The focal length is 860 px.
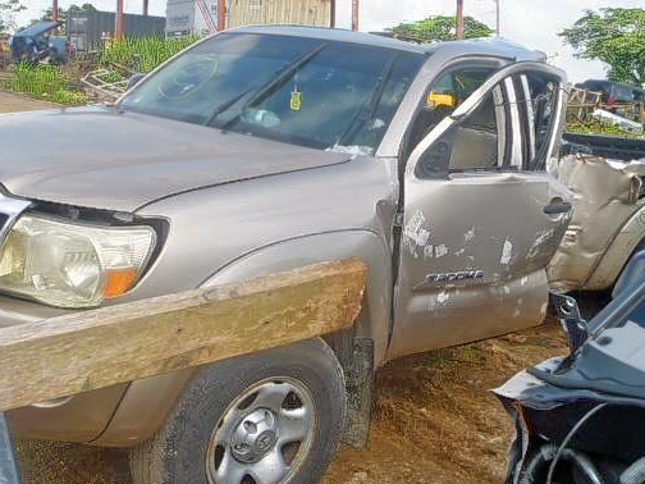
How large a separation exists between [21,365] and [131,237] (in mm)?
1327

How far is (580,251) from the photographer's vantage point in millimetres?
5629

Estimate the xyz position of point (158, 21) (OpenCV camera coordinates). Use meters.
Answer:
(-6.17, -8.29, 32.09)

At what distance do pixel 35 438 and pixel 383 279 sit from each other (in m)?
1.44

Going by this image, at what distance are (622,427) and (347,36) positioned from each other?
114 inches

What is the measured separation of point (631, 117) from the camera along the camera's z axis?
96.6 feet

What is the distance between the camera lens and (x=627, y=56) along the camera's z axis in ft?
167

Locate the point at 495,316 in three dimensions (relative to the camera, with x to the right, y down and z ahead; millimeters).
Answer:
(853, 368, 4197)

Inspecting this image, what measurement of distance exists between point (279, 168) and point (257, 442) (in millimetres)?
1042

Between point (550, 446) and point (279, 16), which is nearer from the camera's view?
point (550, 446)

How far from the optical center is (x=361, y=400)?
3577 millimetres

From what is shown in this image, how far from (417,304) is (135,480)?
1425mm

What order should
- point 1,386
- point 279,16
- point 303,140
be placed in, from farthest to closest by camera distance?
point 279,16, point 303,140, point 1,386

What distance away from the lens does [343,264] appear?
210 cm

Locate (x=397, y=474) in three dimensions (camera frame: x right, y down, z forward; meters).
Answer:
(0.33, 1.03, 3.81)

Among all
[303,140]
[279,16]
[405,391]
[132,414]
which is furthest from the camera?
[279,16]

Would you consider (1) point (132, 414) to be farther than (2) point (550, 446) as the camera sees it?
Yes

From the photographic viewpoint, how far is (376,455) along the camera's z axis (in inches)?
157

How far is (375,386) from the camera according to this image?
15.5ft

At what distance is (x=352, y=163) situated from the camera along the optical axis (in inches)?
140

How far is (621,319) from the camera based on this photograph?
2.36 meters

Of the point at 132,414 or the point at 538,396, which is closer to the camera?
the point at 538,396

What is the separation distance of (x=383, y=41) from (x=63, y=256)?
2177mm
